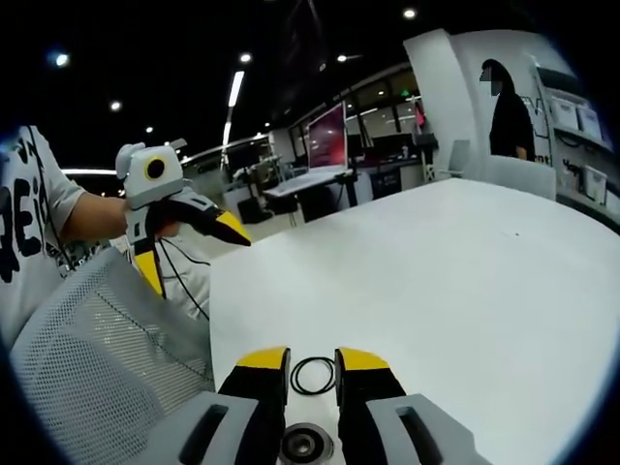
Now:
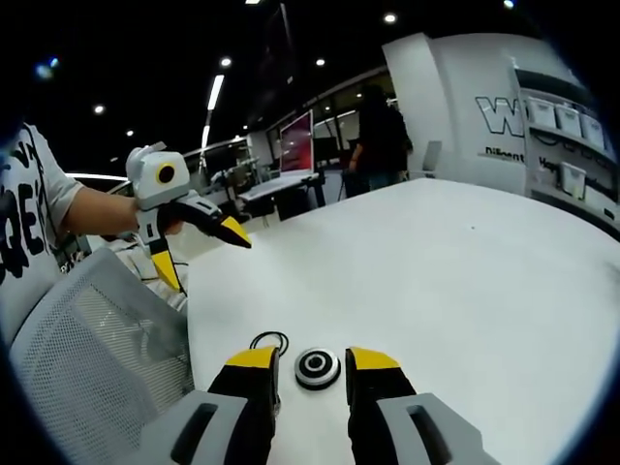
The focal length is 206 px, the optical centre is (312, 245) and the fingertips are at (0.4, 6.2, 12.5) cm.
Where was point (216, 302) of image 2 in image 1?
[238, 309]
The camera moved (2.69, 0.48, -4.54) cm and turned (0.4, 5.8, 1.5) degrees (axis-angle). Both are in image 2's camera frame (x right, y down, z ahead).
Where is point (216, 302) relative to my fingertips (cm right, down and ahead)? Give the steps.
In image 1: (238, 309)
Lens distortion: too large to triangulate
Estimated depth ≈ 30.8 cm
Right of the camera ≈ -16.0 cm
Down from the camera ≈ 9.5 cm
From the fingertips = (right, down, depth) - fingertips = (-16.0, 9.5, 30.8) - (0.4, 6.2, 12.5) = (-16.4, 3.3, 18.3) cm
Between the fingers? no
